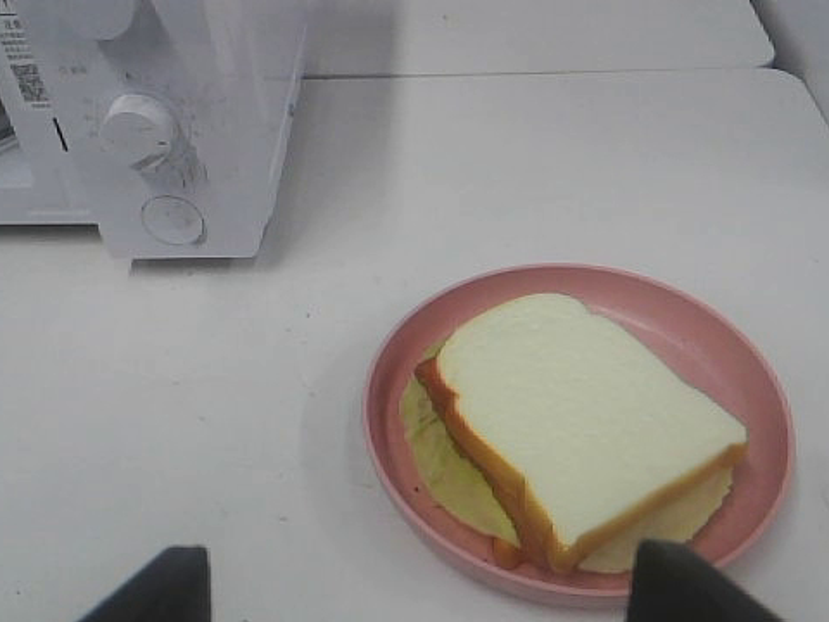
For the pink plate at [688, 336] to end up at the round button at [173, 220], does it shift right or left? Left.
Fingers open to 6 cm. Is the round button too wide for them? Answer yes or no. No.
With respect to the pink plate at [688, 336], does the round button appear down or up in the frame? Up.
